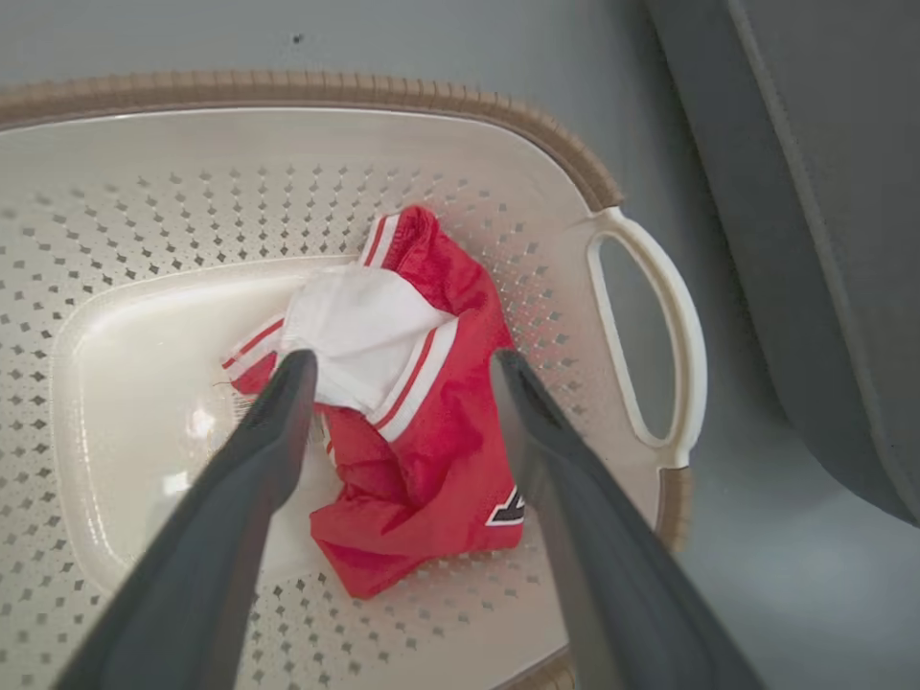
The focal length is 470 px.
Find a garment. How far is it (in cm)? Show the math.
Position in the image: (394, 317)
Endpoints: (330, 271), (475, 550)
Apparent size = √((475 − 330)² + (550 − 271)²) = 314 px
True size ≈ 17.0 cm
Distance from the camera = focal length × true size ÷ apparent size = 470 × 17.0 ÷ 314 = 25.4 cm
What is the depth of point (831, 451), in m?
0.332
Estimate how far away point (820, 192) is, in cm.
29.3
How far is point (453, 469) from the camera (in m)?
0.217
